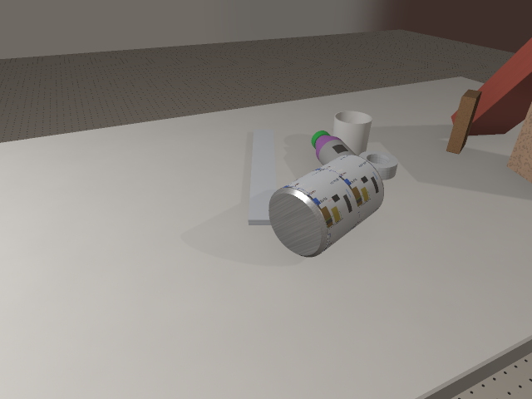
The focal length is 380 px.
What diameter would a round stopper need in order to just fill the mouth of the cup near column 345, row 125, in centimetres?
5.3 cm
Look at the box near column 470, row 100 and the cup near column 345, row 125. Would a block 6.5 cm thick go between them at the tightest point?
Yes
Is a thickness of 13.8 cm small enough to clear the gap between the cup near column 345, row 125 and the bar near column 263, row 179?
No
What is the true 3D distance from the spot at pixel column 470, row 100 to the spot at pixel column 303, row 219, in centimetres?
36.2 cm
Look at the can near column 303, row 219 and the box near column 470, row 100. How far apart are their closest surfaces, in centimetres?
24.8 cm
